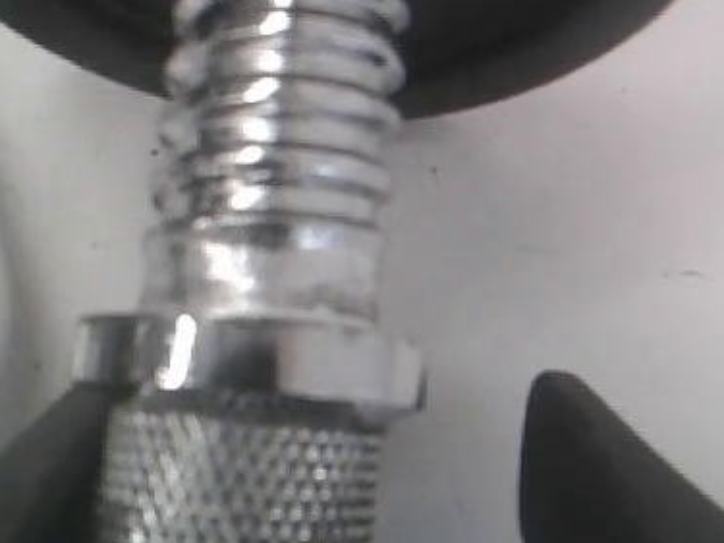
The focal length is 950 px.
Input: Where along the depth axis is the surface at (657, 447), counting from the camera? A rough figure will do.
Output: around 6 inches
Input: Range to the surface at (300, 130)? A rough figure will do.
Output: around 3 inches
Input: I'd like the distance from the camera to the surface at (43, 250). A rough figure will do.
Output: around 6 inches
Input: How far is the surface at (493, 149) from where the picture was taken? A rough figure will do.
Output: around 6 inches
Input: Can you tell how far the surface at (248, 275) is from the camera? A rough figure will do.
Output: around 3 inches
